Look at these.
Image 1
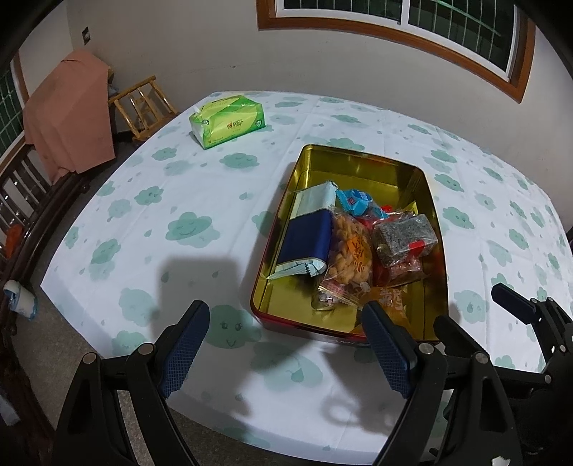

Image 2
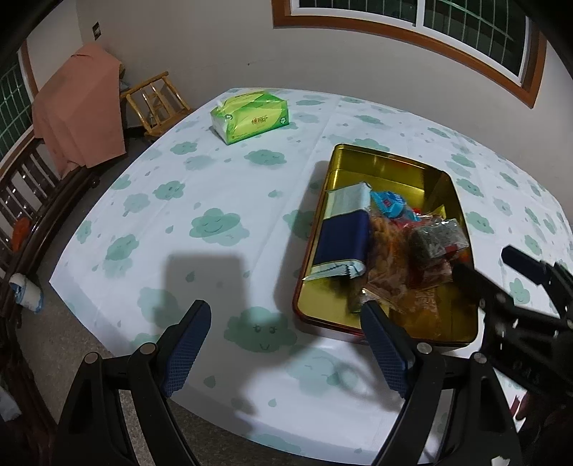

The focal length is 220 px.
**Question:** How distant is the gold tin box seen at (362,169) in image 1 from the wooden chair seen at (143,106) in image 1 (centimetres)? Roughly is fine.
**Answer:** about 164 centimetres

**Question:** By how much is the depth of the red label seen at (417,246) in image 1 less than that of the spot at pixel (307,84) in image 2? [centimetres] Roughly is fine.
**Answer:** 83 centimetres

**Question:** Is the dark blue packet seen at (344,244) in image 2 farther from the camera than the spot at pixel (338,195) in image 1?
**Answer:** no

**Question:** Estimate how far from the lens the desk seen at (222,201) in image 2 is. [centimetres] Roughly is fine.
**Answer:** about 29 centimetres

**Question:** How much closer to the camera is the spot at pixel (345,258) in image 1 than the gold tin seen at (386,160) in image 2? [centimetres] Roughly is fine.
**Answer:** 8 centimetres

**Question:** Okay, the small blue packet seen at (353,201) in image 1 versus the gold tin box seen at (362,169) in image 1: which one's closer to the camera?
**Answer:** the small blue packet

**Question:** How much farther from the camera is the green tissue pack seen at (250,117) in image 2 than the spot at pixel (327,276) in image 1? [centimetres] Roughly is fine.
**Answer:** 17 centimetres

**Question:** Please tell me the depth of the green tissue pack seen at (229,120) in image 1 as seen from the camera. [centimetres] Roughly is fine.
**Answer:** about 35 centimetres

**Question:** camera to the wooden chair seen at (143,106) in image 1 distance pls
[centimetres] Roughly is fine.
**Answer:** about 110 centimetres

